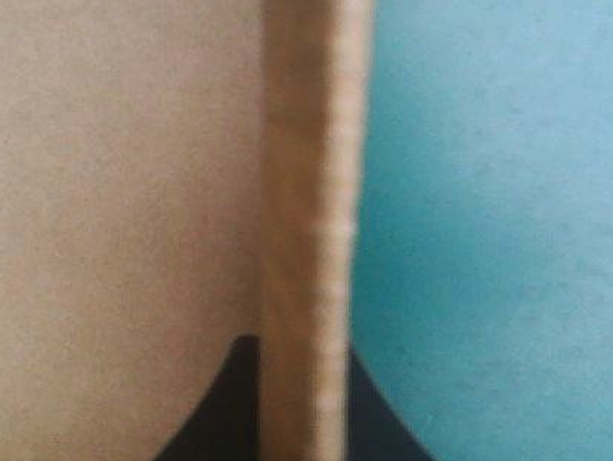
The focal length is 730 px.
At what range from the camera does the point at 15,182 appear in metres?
0.172

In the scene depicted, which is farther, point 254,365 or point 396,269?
point 396,269

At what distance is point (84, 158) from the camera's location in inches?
6.48

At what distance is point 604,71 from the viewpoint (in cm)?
16.7

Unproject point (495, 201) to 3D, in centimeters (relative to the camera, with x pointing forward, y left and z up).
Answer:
(17.5, -4.5, 0.7)

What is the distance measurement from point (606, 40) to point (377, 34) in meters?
0.051

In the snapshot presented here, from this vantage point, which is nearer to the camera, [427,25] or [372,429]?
[372,429]

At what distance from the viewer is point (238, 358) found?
4.25 inches

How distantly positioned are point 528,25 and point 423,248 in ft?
0.187

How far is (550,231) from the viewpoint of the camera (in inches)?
6.92

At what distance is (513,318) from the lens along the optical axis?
7.13 inches

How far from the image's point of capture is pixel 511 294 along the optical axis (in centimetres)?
18.0

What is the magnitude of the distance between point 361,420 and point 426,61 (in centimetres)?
10.2

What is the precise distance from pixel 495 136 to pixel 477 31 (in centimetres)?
2.5

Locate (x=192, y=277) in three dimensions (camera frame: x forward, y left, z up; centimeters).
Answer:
(16.3, 2.5, -1.0)

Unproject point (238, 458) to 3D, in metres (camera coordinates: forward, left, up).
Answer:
(0.083, 0.008, -0.025)

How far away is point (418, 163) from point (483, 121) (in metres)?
0.018

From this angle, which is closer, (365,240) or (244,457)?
(244,457)

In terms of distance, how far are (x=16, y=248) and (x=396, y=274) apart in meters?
0.092

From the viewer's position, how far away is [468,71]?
0.170 metres

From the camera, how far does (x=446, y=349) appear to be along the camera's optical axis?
0.603ft
